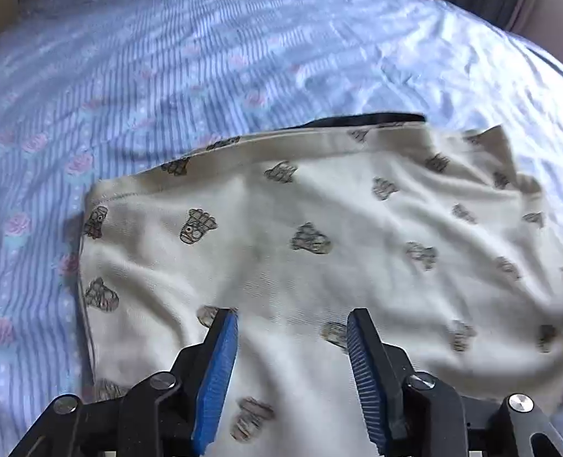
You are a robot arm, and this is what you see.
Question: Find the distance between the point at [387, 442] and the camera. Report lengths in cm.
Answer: 6.2 cm

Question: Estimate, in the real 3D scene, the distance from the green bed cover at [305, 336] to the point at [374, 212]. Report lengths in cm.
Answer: not in this picture

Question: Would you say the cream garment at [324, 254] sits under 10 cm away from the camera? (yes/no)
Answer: no

